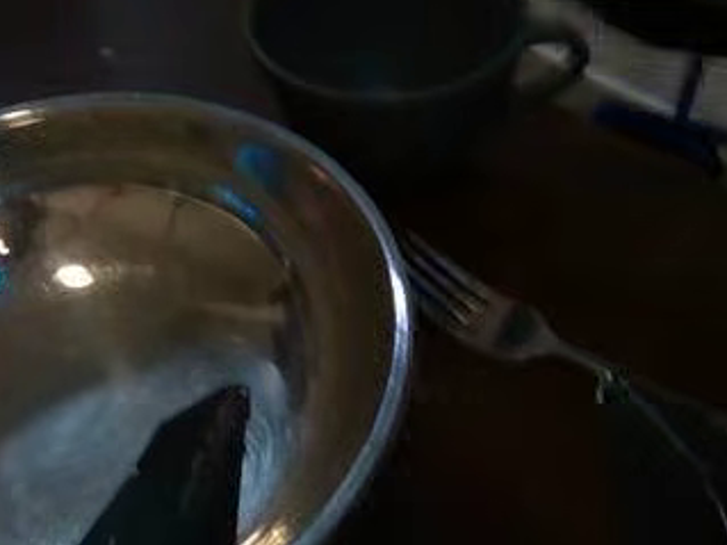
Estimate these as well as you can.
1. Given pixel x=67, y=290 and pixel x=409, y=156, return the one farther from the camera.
The farther one is pixel x=409, y=156.
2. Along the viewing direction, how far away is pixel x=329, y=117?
Depth: 30 cm.
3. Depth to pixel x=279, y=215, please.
Roughly 26 cm.
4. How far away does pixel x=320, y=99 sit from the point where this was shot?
30 cm or so.
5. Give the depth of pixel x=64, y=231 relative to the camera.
26 cm, roughly.
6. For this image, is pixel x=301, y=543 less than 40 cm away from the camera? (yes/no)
yes
